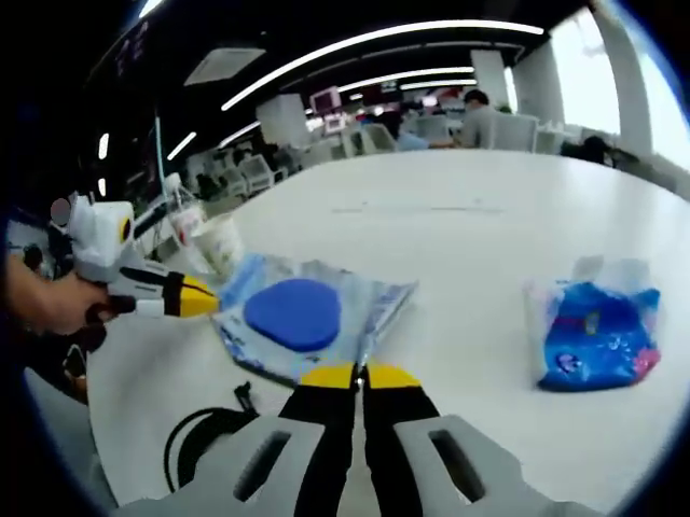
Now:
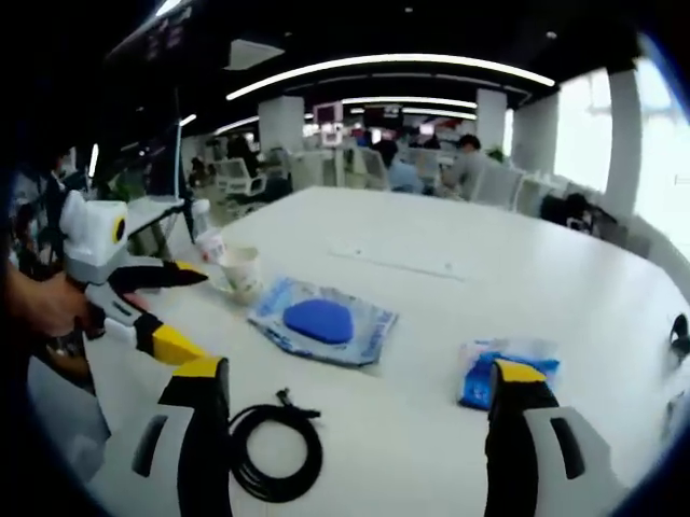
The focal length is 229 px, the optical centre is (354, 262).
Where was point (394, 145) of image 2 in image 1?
[398, 117]
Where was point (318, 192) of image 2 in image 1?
[323, 166]
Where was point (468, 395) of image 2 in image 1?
[554, 369]
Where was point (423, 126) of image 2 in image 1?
[425, 99]
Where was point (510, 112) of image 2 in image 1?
[508, 70]
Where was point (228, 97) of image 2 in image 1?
[223, 108]
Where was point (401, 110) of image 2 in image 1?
[399, 86]
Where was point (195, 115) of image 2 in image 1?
[195, 133]
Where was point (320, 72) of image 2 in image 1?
[309, 64]
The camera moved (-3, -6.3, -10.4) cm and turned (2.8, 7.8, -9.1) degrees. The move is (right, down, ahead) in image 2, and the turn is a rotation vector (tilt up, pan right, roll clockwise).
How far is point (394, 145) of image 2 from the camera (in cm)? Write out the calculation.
In image 1: (398, 117)
Lens distortion: too large to triangulate
Estimated depth ≈ 184.5 cm
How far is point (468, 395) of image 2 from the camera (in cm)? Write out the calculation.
In image 1: (554, 369)
Lens distortion: too large to triangulate
Estimated depth ≈ 20.1 cm
